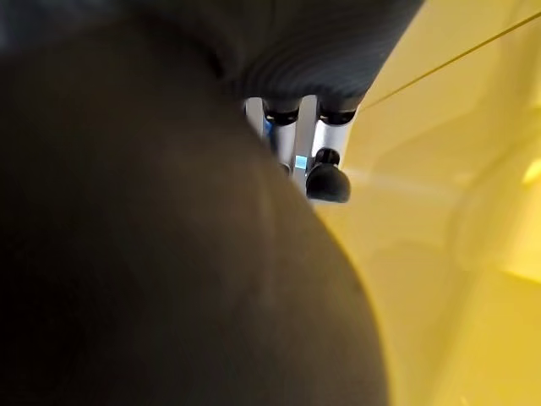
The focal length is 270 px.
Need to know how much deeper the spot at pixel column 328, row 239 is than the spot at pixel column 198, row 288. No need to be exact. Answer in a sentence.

Depth-wise, the spot at pixel column 328, row 239 exceeds the spot at pixel column 198, row 288 by 0.02 m.

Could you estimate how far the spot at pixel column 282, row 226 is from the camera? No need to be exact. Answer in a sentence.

The camera sees the spot at pixel column 282, row 226 at a depth of 0.06 m.

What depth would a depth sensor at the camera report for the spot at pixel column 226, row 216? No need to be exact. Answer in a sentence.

The spot at pixel column 226, row 216 has a depth from the camera of 0.05 m.

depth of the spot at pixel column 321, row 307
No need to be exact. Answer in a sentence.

The depth of the spot at pixel column 321, row 307 is 0.06 m.

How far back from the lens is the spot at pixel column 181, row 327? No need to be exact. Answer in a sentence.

The range from the camera to the spot at pixel column 181, row 327 is 0.05 m.

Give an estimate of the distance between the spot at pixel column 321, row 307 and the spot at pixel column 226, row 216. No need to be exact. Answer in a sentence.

A straight line from the spot at pixel column 321, row 307 to the spot at pixel column 226, row 216 would be 0.03 m long.

